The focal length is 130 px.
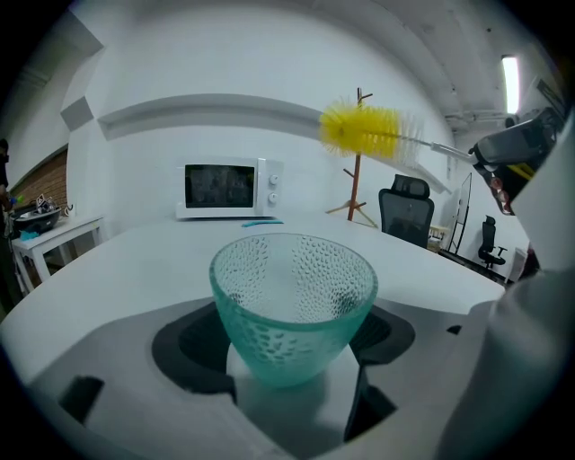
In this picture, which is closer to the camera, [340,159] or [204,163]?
[204,163]

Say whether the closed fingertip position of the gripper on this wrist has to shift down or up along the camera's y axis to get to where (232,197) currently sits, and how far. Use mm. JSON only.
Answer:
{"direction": "up", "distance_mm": 174}

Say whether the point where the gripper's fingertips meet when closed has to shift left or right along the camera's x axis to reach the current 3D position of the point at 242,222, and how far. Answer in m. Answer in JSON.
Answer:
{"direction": "left", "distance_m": 0.184}

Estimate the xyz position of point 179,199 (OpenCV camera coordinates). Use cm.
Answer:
(-39.9, -10.8, 41.6)

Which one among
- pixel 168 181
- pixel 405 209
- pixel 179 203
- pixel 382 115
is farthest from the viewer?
pixel 405 209

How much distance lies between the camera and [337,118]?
12.2cm

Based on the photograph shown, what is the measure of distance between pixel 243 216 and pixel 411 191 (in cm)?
122.4

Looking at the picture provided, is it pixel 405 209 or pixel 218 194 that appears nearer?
pixel 218 194

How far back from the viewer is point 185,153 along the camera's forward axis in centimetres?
69.0

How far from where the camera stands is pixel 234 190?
0.490 meters

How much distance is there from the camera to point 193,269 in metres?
0.194

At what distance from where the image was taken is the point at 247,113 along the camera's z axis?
73.9 centimetres

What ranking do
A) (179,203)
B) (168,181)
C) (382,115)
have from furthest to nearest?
(168,181) > (179,203) > (382,115)

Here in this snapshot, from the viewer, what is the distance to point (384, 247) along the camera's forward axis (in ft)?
1.168

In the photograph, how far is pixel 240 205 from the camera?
514 mm

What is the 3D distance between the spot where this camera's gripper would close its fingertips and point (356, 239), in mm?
377

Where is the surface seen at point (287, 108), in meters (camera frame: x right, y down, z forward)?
(-0.005, -0.805, 0.733)

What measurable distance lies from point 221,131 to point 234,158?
0.516 metres

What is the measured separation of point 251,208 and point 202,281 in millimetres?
394

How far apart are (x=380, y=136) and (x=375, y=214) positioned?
4.647 ft

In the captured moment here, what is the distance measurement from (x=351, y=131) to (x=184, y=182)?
0.534 metres

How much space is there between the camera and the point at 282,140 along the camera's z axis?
2.810 feet

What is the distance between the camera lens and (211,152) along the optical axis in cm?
74.3

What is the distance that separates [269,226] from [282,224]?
6.9 centimetres

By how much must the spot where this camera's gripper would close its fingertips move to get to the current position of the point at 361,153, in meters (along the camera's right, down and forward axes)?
(0.074, -0.137, 0.019)

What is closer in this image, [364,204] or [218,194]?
[218,194]

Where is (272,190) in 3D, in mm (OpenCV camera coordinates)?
(-61, -156, 540)
